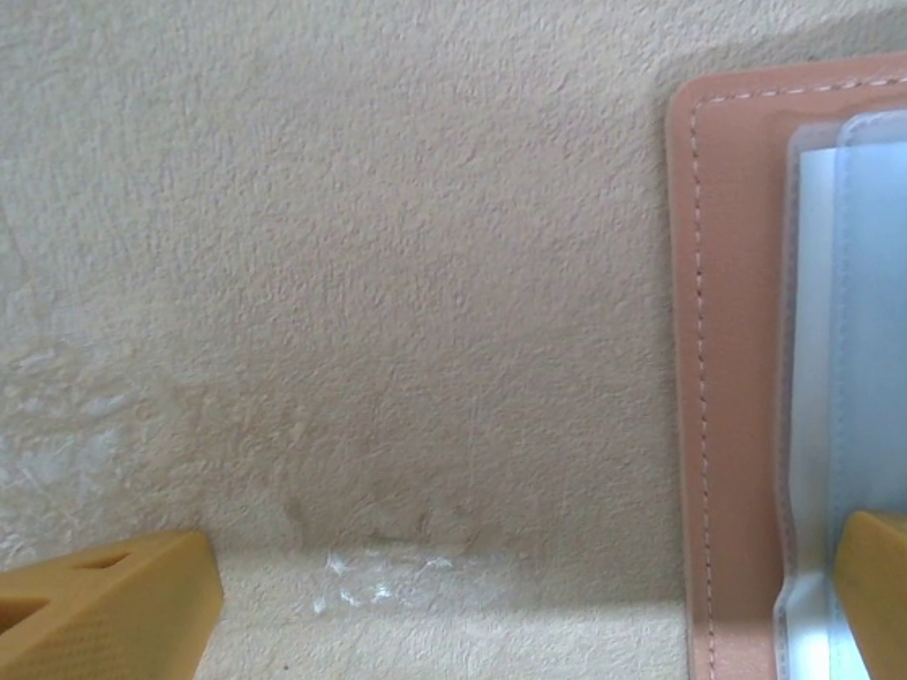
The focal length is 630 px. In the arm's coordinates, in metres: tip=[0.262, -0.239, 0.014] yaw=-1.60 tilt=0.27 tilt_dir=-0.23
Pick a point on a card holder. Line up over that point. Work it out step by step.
Card holder: pixel (723, 384)
Spot straight below the gripper: (516, 541)
Gap right in the picture ≈ 0.029 m
Gap up in the picture ≈ 0.025 m
Picture right, in the arm's axes = (cos(yaw), sin(yaw)) = (cos(-1.60), sin(-1.60)) = (-0.029, -1.000)
Picture up, in the arm's axes = (-sin(yaw), cos(yaw)) = (1.000, -0.029)
Move = gap right × picture right + gap up × picture up = 0.029 × (-0.029, -1.000) + 0.025 × (1.000, -0.029) = (0.024, -0.030) m
Goal = tip + move = (0.262, -0.239) + (0.024, -0.030) = (0.286, -0.269) m
Distance to move = √(0.024² + (-0.030)²) = 0.038 m
Lined up before moving (within 0.02 m)? 0.038 ≥ 0.02, so no
